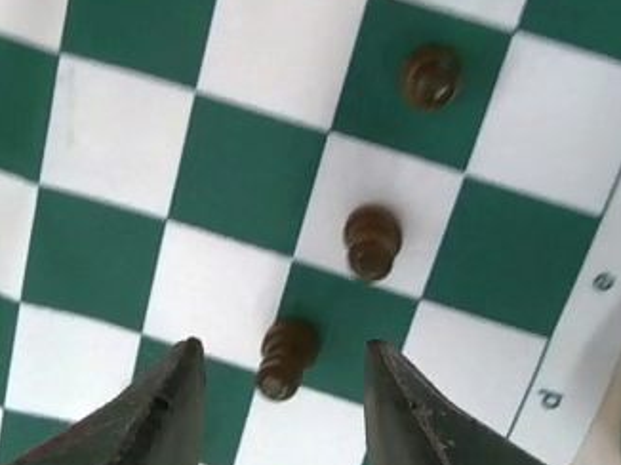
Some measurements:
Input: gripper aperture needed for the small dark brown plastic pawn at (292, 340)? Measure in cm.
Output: 1.4 centimetres
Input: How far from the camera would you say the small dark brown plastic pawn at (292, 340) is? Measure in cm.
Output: 20.5 centimetres
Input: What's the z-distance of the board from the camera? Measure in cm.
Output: 20.3 centimetres
